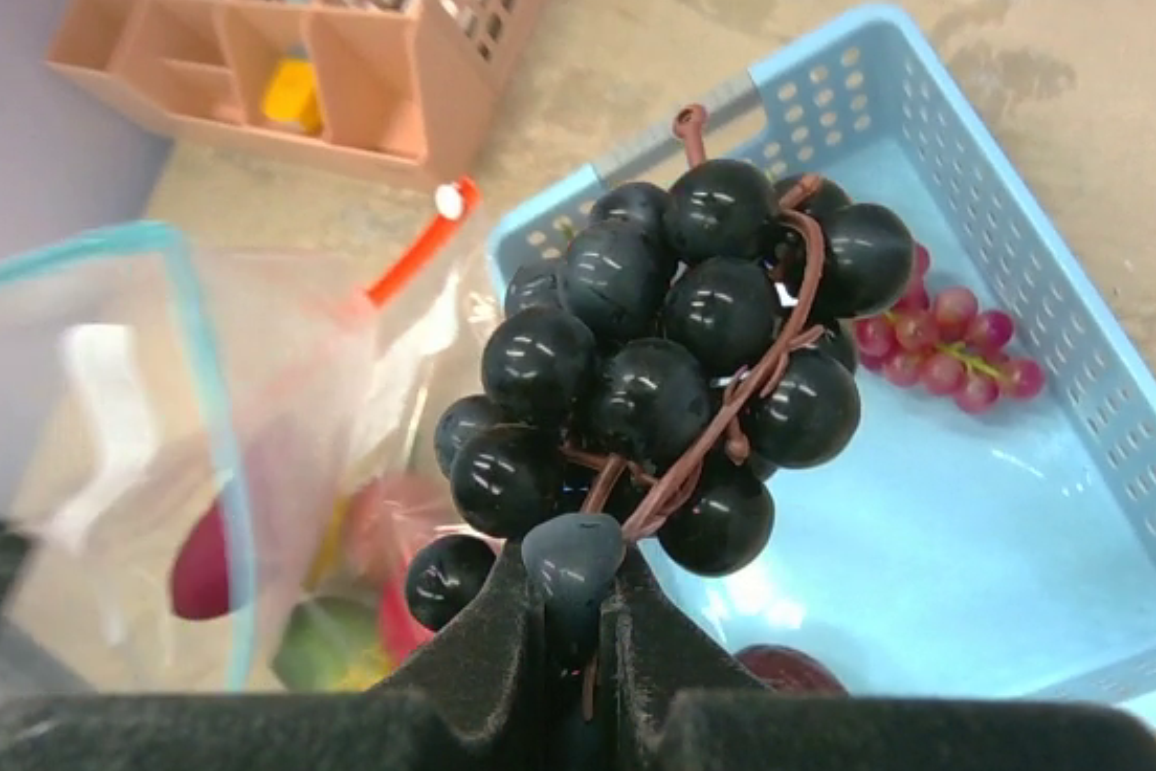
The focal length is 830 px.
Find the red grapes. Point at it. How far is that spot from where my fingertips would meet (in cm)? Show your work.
Where the fingertips would meet: pixel (575, 547), depth ≈ 15.0 cm
Red grapes: pixel (939, 346), depth ≈ 35.6 cm
Ahead = object depth - fingertip depth = 35.6 - 15.0 = 20.6 cm
Right of the fingertips ≈ 15.7 cm
Down from the fingertips ≈ -6.5 cm
Distance = √(ahead² + right² + down²) = √(20.6² + 15.7² + (-6.5)²) = 26.7 cm
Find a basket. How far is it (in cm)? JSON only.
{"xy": [1071, 495], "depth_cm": 34.7}
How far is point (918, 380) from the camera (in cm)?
36.2
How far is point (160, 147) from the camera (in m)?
0.674
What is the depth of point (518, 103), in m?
0.515
